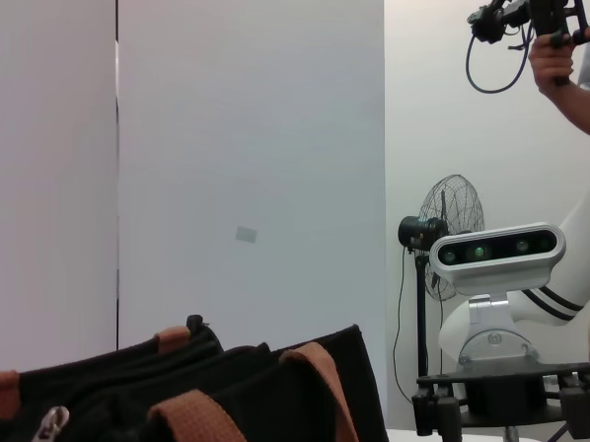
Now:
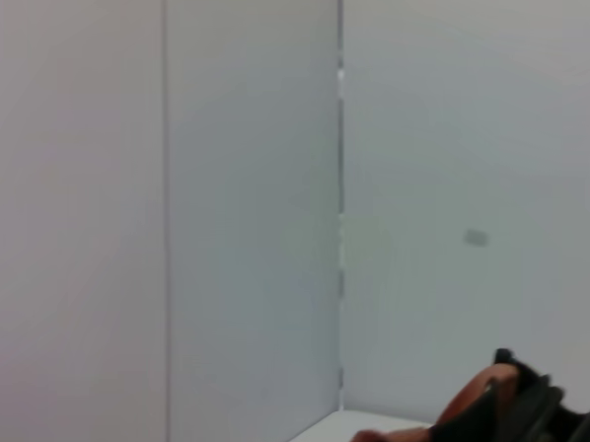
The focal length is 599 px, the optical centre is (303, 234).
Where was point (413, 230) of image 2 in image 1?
[190, 229]
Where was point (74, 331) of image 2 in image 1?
out of view
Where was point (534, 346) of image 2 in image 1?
[299, 335]
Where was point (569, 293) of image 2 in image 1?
[327, 284]
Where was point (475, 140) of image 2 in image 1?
[245, 143]
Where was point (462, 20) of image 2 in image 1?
[230, 29]
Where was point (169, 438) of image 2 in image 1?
out of view
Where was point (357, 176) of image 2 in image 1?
[134, 176]
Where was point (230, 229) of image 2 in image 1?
out of view
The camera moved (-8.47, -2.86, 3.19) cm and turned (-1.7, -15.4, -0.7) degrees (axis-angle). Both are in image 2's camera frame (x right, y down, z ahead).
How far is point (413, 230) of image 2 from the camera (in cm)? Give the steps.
In image 1: (190, 229)
Lens distortion: small
With the camera's turn undone = (190, 229) rotated by (1.7, 15.4, 0.7) degrees = (353, 211)
Disparity in x = 353 - 413 = -60 px
Pixels from centre = 353 - 303 = 50 px
Depth = (focal length × move right - pixels from centre × move ahead) / disparity = (599 × (-8.47) - 50 × 3.19) / (-60) = (-5073.53 - 159.5) / (-60) = -5233.03 / (-60) = 87.2 cm
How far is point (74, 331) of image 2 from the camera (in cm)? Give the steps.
In image 1: out of view, so can't triangulate
Depth by eye ≈ 46.0 cm
